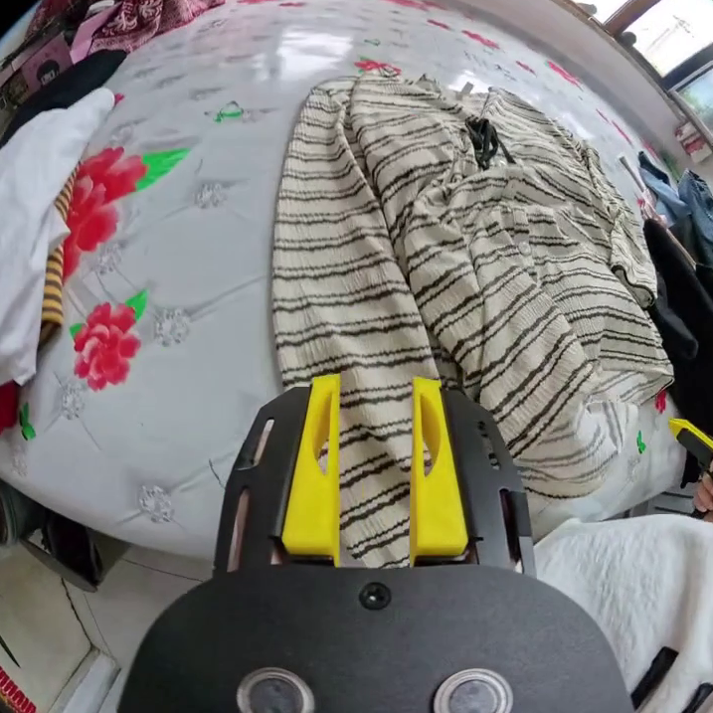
Operator: How far off is pixel column 229, row 462 from pixel column 552, row 229 in inches? Just the number.
Robot: 18.0
Operator: Tell me the distance between pixel column 219, row 476 and pixel column 190, row 256. Answer in inches. Just the number.
Robot: 7.7
Operator: camera to pixel column 190, row 256 distance pls
Answer in inches. Just the number.
Robot: 9.0
